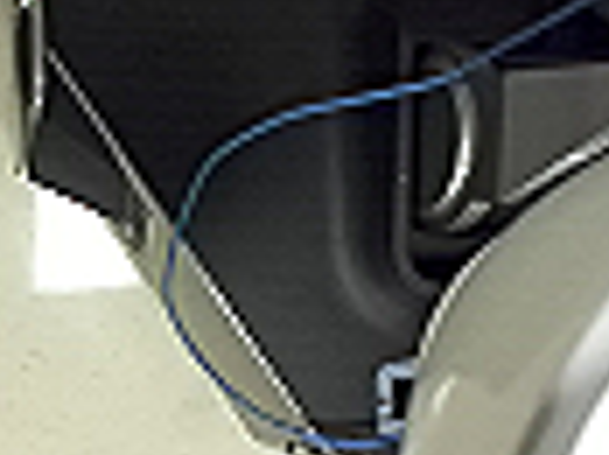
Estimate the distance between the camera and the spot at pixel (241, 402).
It's 437 mm away.

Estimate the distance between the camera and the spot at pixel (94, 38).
It's 384 mm away.

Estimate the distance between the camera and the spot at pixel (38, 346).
It's 706 mm away.

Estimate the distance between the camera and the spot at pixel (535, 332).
It's 214 mm away.

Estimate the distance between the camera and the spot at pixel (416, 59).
It's 406 mm away.

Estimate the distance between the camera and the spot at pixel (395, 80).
It's 410 mm away.

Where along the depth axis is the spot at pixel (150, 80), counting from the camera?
Close to 392 mm.

